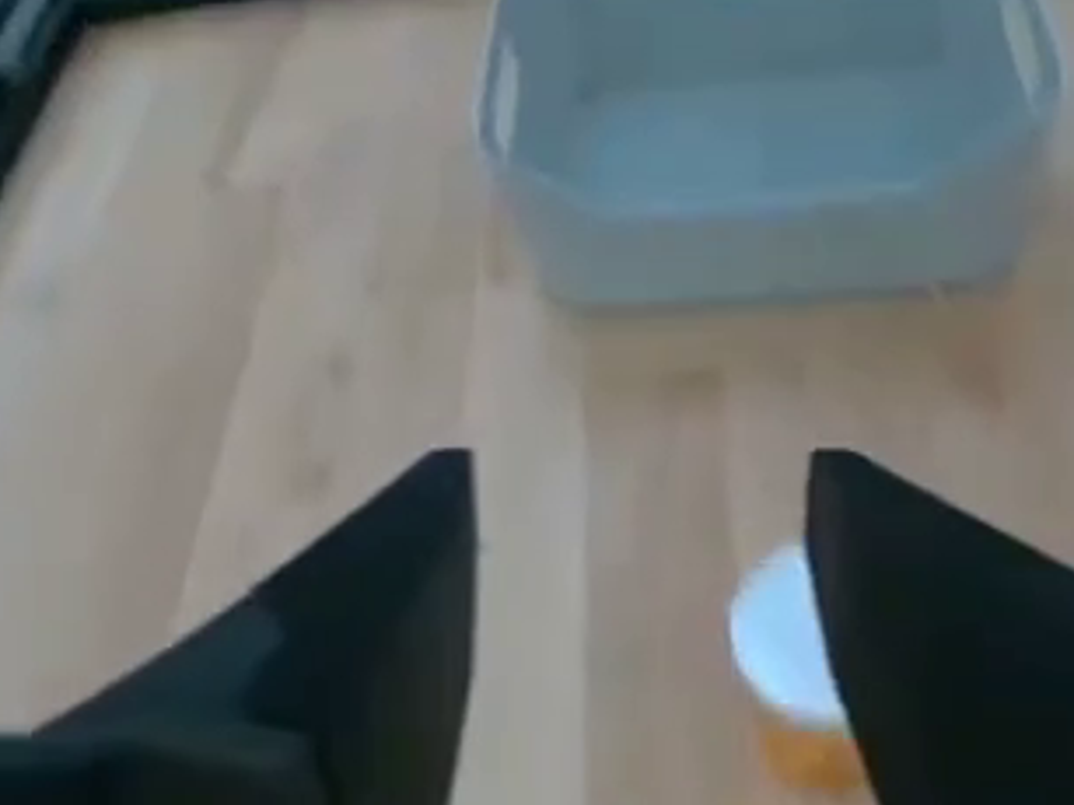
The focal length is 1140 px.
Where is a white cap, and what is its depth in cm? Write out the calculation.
Pixel: (781, 652)
Endpoints: (760, 564), (798, 724)
Apparent size = sqrt((798 - 760)**2 + (724 - 564)**2) = 164 px
Physical size ~ 3.9 cm
Depth = focal length * physical size / apparent size = 1140 * 3.9 / 164 = 27.1 cm
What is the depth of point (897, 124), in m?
0.463
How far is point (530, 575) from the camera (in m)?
0.368
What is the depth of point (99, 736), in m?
0.039
